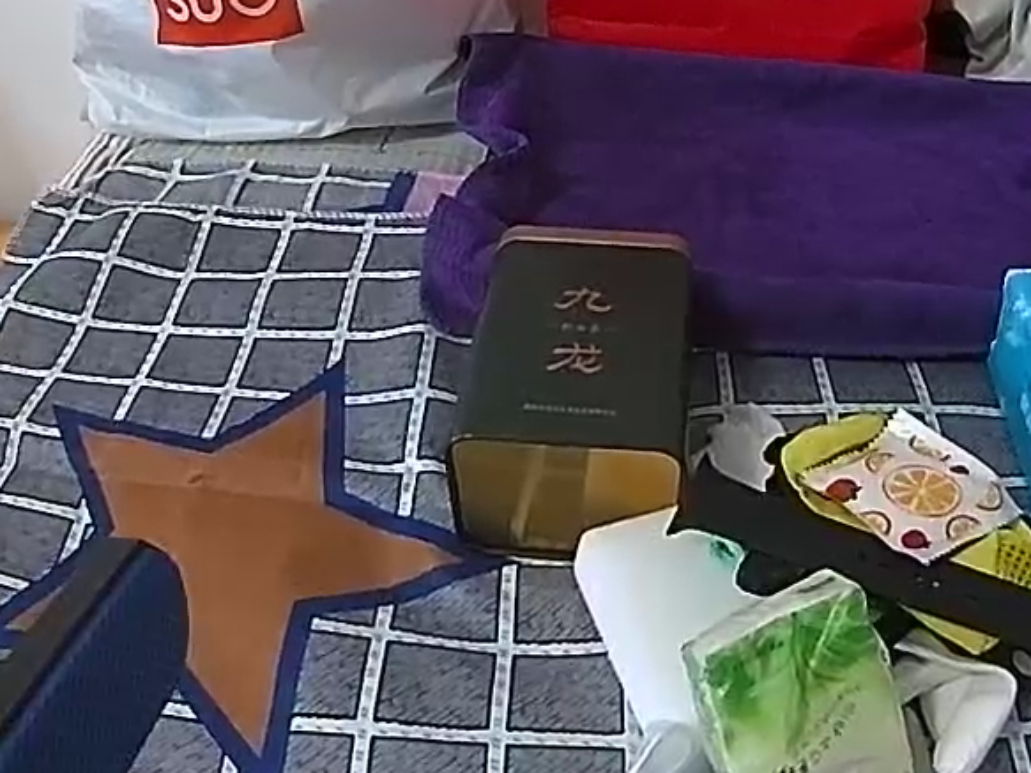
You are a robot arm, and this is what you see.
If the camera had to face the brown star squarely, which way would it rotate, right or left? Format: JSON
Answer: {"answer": "left"}
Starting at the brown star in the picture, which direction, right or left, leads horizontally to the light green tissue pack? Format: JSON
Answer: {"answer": "right"}
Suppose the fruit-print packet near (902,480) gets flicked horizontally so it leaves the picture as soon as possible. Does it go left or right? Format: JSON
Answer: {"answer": "right"}
